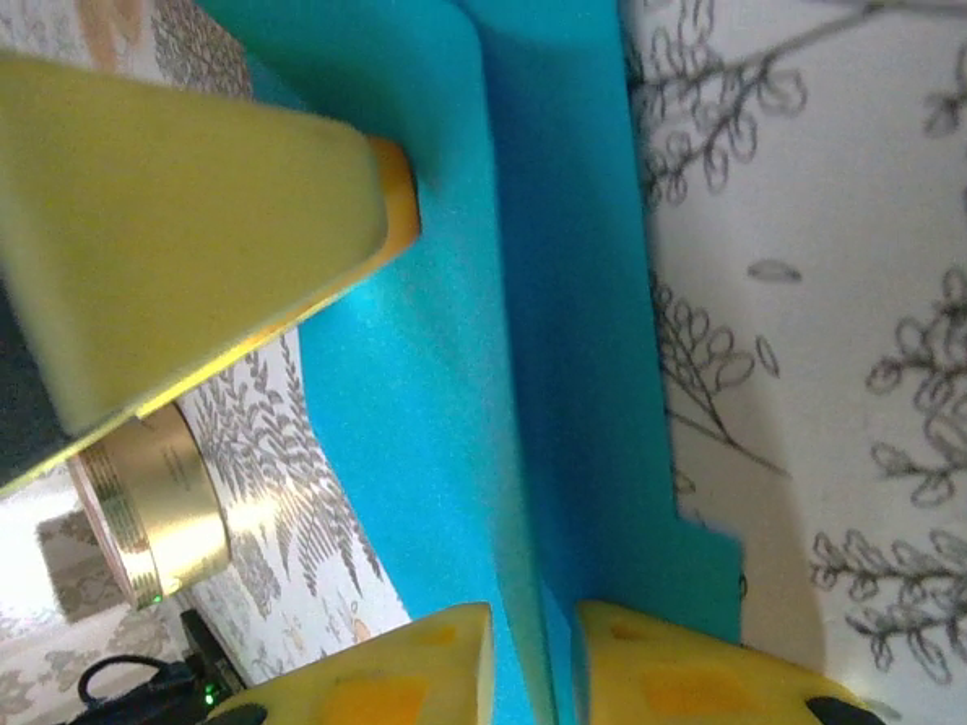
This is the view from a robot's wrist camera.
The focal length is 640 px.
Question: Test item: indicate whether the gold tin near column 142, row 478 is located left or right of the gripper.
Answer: left

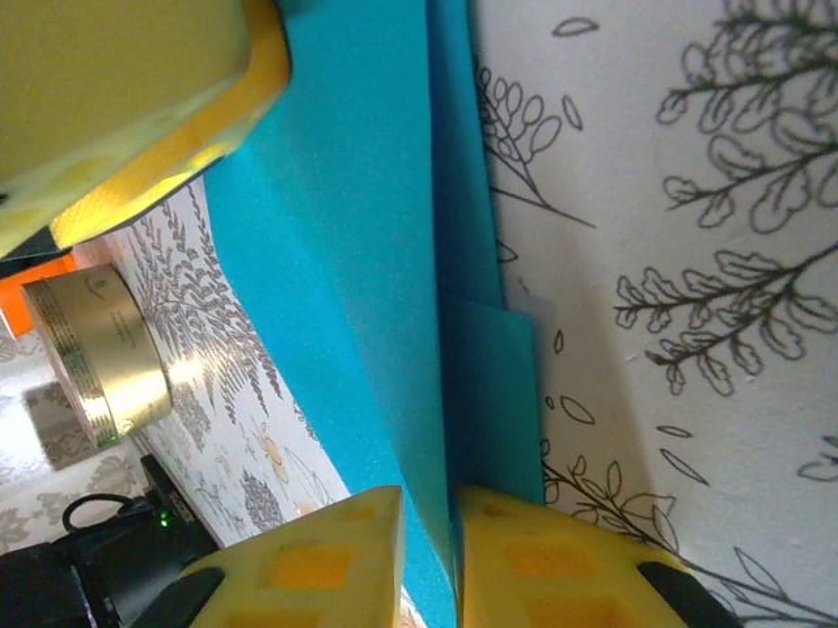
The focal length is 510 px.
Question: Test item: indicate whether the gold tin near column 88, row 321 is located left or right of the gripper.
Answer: left

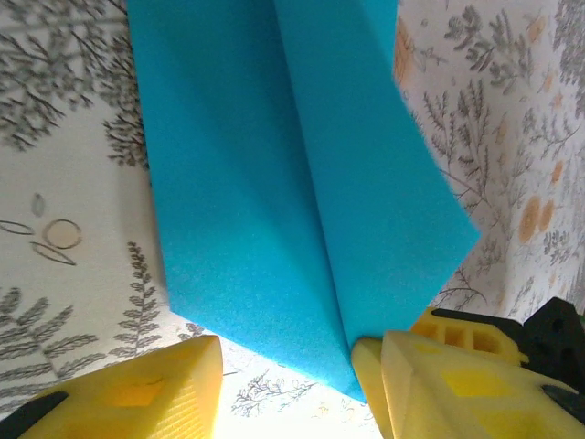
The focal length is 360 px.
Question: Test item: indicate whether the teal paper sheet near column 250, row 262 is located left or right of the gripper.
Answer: left

